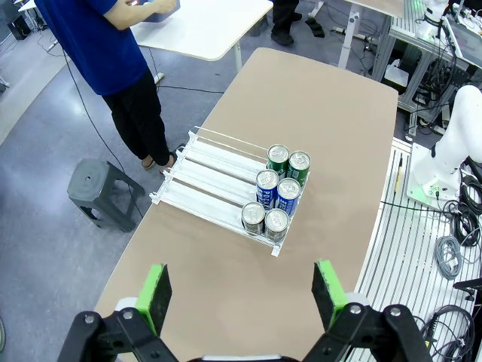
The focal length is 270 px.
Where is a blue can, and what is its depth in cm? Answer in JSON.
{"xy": [266, 179], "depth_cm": 60.1}
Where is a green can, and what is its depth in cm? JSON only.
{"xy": [300, 161], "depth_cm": 61.4}
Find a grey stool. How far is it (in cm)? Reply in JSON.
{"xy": [94, 176], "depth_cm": 135.3}
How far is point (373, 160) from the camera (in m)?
0.76
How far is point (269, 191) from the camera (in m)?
0.60
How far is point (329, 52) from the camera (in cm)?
232.1
